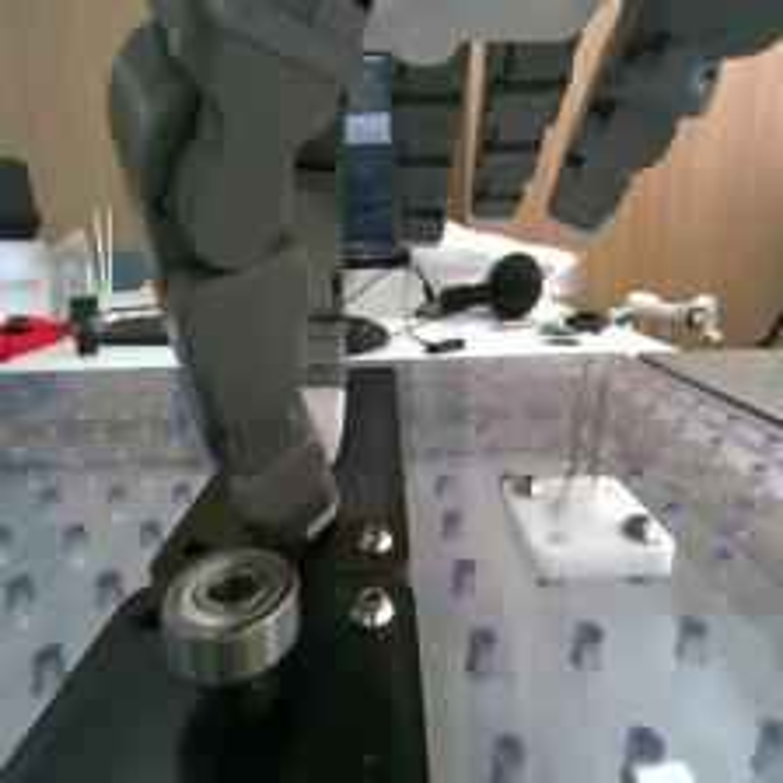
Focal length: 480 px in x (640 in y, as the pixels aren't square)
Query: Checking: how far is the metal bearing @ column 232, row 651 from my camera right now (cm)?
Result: 7.8 cm
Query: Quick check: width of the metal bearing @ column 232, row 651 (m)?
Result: 0.025 m
